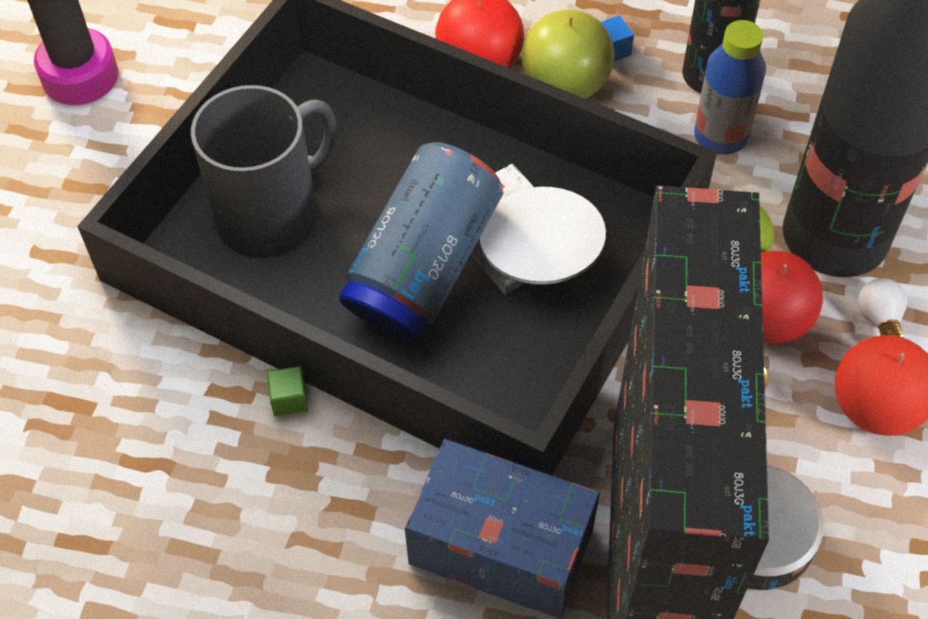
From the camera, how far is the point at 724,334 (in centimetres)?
73.1

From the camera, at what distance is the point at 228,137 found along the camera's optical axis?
1.105 meters

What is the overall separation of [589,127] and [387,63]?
0.640 feet

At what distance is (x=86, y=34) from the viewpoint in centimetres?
117.9

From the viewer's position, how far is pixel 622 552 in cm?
84.3

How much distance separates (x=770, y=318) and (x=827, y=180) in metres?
0.111

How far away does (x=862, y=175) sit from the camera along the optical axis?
1.002m

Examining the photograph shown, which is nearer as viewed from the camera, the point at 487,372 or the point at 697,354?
the point at 697,354

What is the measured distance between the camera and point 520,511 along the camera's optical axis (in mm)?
932

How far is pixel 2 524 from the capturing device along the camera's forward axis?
3.282ft

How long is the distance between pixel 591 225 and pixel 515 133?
0.137 metres

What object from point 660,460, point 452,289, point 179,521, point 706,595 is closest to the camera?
point 660,460

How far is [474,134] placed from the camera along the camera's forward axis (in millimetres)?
1189

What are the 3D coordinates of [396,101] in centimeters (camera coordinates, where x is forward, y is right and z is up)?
(121.0, -5.9, 18.3)

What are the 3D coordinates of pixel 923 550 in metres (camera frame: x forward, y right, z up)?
(0.983, 0.328, -0.172)

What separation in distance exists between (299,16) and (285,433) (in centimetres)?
39.0

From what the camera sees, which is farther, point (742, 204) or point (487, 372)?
point (487, 372)
